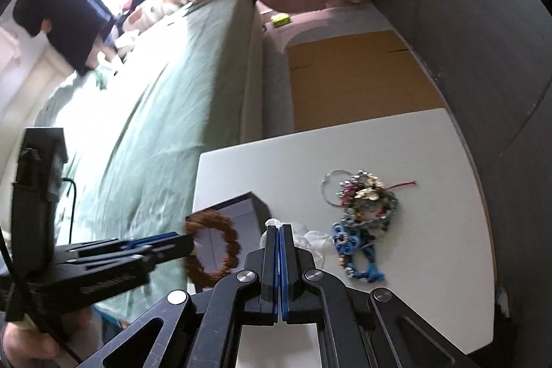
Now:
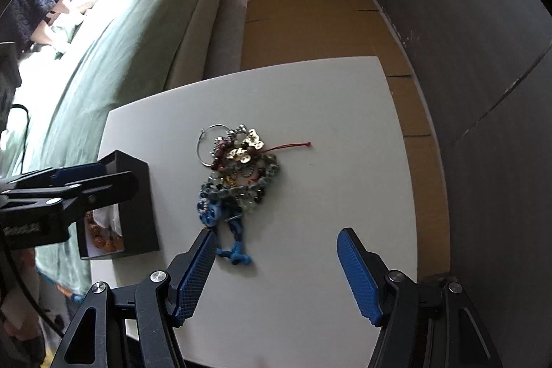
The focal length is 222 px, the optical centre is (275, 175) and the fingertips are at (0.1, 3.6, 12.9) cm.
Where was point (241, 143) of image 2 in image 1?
[370, 184]
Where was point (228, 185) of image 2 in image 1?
[361, 219]
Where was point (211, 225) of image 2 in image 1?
[350, 253]
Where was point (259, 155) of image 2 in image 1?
[383, 193]
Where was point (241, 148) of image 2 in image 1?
[371, 188]
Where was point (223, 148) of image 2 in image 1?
[355, 189]
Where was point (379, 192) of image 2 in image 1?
[466, 215]
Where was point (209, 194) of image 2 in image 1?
[352, 226]
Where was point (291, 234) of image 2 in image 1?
[411, 252]
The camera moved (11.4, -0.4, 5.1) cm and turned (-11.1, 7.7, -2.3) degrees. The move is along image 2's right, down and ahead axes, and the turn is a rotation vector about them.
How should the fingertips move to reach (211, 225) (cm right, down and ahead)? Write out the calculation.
Match in image 1: (350, 253)
Lens distortion: too large to triangulate
Estimated depth ≈ 20.7 cm
Right of the camera ≈ -6.2 cm
Down from the camera ≈ 4.9 cm
From the fingertips = (right, down, depth) − fingertips = (-6.2, 4.9, 20.7) − (0.1, 3.6, 12.9) = (-6.3, 1.3, 7.8) cm
Between the fingers? no
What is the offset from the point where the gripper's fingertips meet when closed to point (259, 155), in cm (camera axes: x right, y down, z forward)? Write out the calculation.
Match in image 1: (383, 193)
Lens distortion: too large to triangulate
Estimated depth ≈ 21.3 cm
Right of the camera = (x − centre x) × depth ÷ focal length = (259 − 275) × 21.3 ÷ 222 = -1.5 cm
Down from the camera = (y − centre y) × depth ÷ focal length = (155 − 175) × 21.3 ÷ 222 = -1.9 cm
From the fingertips = (right, down, depth) − fingertips = (-1.5, -1.9, 21.3) − (0.1, 3.6, 12.9) = (-1.6, -5.5, 8.4) cm
Between the fingers? no
